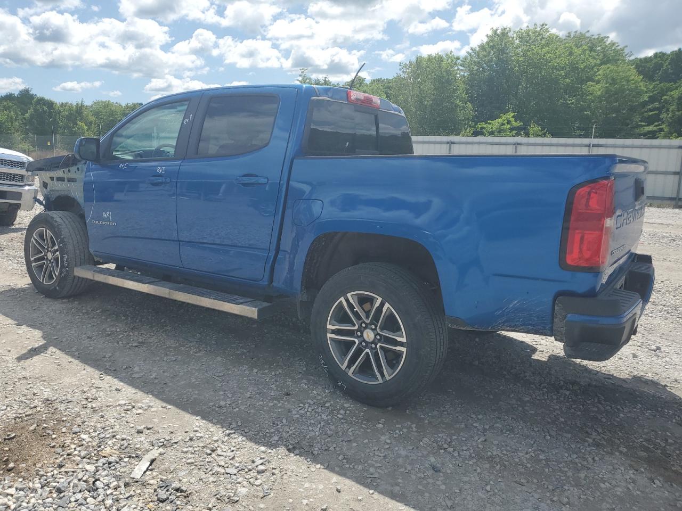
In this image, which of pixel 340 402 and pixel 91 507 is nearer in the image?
pixel 91 507

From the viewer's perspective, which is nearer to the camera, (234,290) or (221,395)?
(221,395)

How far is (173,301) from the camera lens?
5.40m

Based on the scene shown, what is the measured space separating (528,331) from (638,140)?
776 inches

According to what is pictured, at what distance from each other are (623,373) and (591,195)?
2.05 metres

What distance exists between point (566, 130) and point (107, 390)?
169 feet

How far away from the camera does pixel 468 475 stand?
2.59 metres

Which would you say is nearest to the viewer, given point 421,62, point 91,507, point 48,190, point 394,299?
point 91,507

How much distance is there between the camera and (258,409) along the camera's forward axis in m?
3.19

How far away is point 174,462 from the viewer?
263 cm

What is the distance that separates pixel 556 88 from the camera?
5097 cm

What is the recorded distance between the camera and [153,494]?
2396mm

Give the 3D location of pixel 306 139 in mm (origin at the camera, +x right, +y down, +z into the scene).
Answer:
(-240, -814, 3576)

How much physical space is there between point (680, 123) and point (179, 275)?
49622 millimetres

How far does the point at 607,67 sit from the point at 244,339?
52.5m

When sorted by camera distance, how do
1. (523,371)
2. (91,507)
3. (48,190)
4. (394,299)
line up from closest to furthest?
(91,507) → (394,299) → (523,371) → (48,190)

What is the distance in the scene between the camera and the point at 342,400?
334 cm

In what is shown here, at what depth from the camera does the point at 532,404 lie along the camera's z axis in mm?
3340

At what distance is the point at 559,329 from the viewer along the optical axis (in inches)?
102

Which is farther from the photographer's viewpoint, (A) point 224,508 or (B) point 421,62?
(B) point 421,62

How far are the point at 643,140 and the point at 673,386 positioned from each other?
18382 millimetres

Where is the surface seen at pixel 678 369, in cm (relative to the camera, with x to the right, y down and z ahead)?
(259, 88, 393)

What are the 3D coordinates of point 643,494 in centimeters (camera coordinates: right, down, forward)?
(145, 115, 246)
